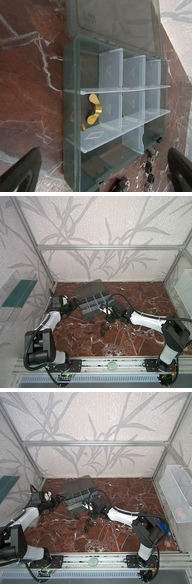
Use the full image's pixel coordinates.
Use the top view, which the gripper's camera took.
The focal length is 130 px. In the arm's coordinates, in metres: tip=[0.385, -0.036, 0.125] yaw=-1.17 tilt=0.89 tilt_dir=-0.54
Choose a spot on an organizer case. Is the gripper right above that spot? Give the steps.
Organizer case: at (69, 147)
Where the gripper would land: (45, 124)
Offset right in the picture ≈ 0.019 m
Offset up in the picture ≈ -0.027 m
Picture right, in the arm's axes = (cos(yaw), sin(yaw)) = (cos(-1.17), sin(-1.17)) = (0.390, -0.921)
Picture up, in the arm's axes = (-sin(yaw), cos(yaw)) = (0.921, 0.390)
Move = offset right × picture right + offset up × picture up = 0.019 × (0.390, -0.921) + (-0.027) × (0.921, 0.390) = (-0.017, -0.028) m
New position = tip + move = (0.385, -0.036) + (-0.017, -0.028) = (0.368, -0.064) m
Distance to move = √((-0.017)² + (-0.028)²) = 0.033 m
Lined up (within 0.02 m)? 0.033 ≥ 0.02, so no
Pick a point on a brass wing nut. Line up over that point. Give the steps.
Brass wing nut: at (94, 109)
Where the gripper would land: (45, 124)
Offset right in the picture ≈ 0.075 m
Offset up in the picture ≈ 0.011 m
Picture right, in the arm's axes = (cos(yaw), sin(yaw)) = (cos(-1.17), sin(-1.17)) = (0.390, -0.921)
Picture up, in the arm's axes = (-sin(yaw), cos(yaw)) = (0.921, 0.390)
Move = offset right × picture right + offset up × picture up = 0.075 × (0.390, -0.921) + 0.011 × (0.921, 0.390) = (0.039, -0.065) m
New position = tip + move = (0.385, -0.036) + (0.039, -0.065) = (0.424, -0.101) m
Distance to move = √(0.039² + (-0.065)²) = 0.076 m
Lined up to begin with (within 0.02 m)? 0.076 ≥ 0.02, so no
